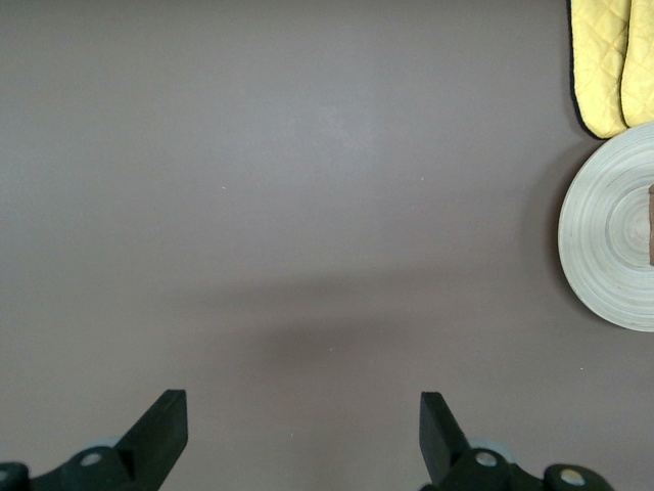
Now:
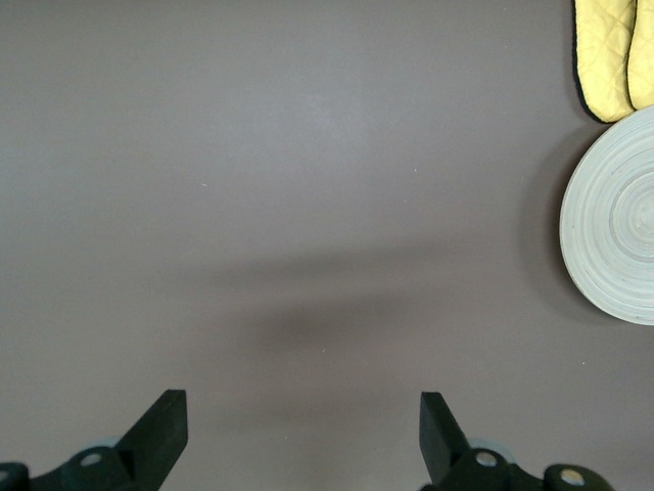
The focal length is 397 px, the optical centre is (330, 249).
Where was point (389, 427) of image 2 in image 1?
[393, 428]
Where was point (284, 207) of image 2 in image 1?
[297, 210]
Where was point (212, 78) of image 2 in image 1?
[233, 88]
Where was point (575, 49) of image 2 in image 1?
[572, 71]
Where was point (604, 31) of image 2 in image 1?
[599, 54]
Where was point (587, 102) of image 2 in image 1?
[583, 120]
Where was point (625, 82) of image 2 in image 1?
[619, 101]
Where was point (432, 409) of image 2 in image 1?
on the gripper
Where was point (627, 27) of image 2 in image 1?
[620, 51]
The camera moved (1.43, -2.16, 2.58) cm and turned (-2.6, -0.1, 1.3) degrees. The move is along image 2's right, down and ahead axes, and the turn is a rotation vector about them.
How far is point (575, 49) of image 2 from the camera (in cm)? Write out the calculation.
Same point in image 1: (572, 71)
Lens distortion: small
Corrected for the turn = (572, 71) rotated by (2.6, 0.1, -1.3) degrees = (574, 43)
Parallax in y = 43 - 49 = -6 px, too small to triangulate
Estimated depth ≈ 50.7 cm
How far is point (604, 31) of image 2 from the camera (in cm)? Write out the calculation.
Same point in image 1: (599, 54)
Lens distortion: small
Corrected for the turn = (599, 54) rotated by (2.6, 0.1, -1.3) degrees = (602, 25)
Parallax in y = 25 - 31 = -6 px, too small to triangulate
Estimated depth ≈ 48.8 cm
